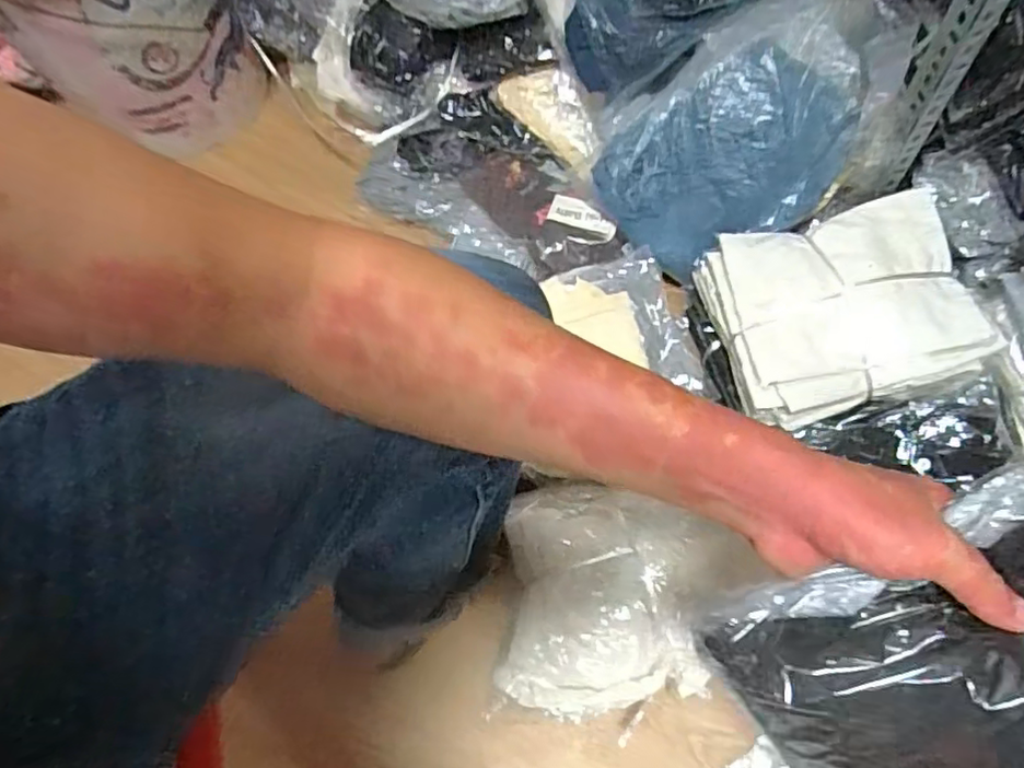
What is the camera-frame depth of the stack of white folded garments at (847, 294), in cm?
76.6
